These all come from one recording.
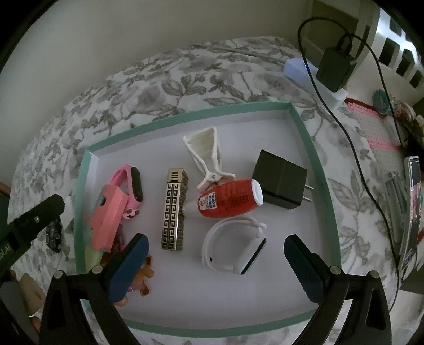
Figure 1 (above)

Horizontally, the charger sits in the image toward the right.
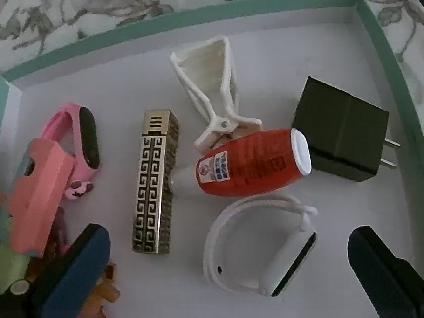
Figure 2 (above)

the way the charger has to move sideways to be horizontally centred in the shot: left.
